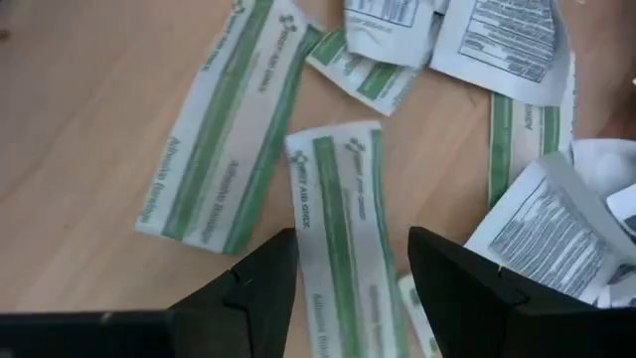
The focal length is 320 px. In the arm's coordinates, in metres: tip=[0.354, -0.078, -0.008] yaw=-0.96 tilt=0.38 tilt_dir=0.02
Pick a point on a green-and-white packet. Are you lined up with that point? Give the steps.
Green-and-white packet: pixel (531, 128)
Going straight down, the gripper lands at: (350, 238)
Offset right in the image ≈ 0.065 m
Offset up in the image ≈ 0.037 m
Image right, in the arm's axes = (cos(yaw), sin(yaw)) = (cos(-0.96), sin(-0.96)) = (0.574, -0.819)
Image up, in the arm's axes = (-sin(yaw), cos(yaw)) = (0.819, 0.574)
Move = offset right × image right + offset up × image up = 0.065 × (0.574, -0.819) + 0.037 × (0.819, 0.574) = (0.068, -0.032) m
Target = tip + move = (0.354, -0.078) + (0.068, -0.032) = (0.422, -0.110) m
Length of the move = √(0.068² + (-0.032)²) = 0.075 m
Lined up (within 0.02 m)? 0.075 ≥ 0.02, so no
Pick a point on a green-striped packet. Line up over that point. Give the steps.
Green-striped packet: pixel (334, 153)
Going straight down, the gripper lands at: (350, 238)
Offset right in the image ≈ -0.007 m
Offset up in the image ≈ 0.028 m
Image right, in the arm's axes = (cos(yaw), sin(yaw)) = (cos(-0.96), sin(-0.96)) = (0.574, -0.819)
Image up, in the arm's axes = (-sin(yaw), cos(yaw)) = (0.819, 0.574)
Move = offset right × image right + offset up × image up = -0.007 × (0.574, -0.819) + 0.028 × (0.819, 0.574) = (0.019, 0.022) m
Target = tip + move = (0.354, -0.078) + (0.019, 0.022) = (0.373, -0.056) m
Length of the move = √(0.019² + 0.022²) = 0.029 m
Already lined up (within 0.02 m)? 0.029 ≥ 0.02, so no
